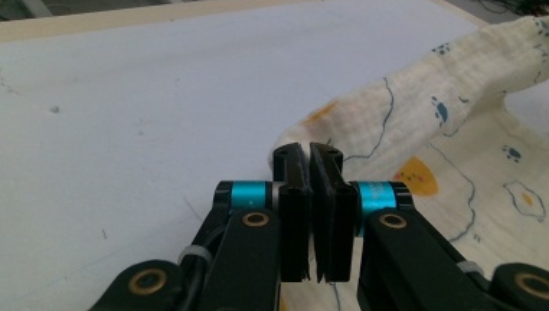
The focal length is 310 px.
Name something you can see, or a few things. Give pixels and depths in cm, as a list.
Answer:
- cloth (430, 105): 17.9 cm

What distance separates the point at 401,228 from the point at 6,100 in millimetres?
248

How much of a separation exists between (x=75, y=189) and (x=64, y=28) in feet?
0.59

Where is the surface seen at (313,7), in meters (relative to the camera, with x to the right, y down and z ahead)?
(0.048, -0.181, 0.382)

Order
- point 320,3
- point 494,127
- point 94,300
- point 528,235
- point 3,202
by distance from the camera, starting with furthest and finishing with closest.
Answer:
point 320,3 → point 494,127 → point 528,235 → point 3,202 → point 94,300

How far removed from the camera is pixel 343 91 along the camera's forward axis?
27.2cm

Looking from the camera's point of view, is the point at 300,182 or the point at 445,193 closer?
the point at 300,182

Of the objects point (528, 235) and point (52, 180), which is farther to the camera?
point (528, 235)

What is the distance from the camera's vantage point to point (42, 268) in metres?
0.14

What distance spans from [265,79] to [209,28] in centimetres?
9.3

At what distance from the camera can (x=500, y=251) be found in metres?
0.19

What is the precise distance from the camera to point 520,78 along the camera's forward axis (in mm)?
211

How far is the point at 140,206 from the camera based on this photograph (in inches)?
6.60

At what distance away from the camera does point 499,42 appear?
0.20m

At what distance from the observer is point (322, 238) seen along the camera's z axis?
0.280 feet

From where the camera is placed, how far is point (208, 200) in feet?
0.58

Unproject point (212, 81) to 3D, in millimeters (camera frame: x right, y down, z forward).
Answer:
(-50, -59, 250)

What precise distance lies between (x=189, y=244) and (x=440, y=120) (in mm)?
155
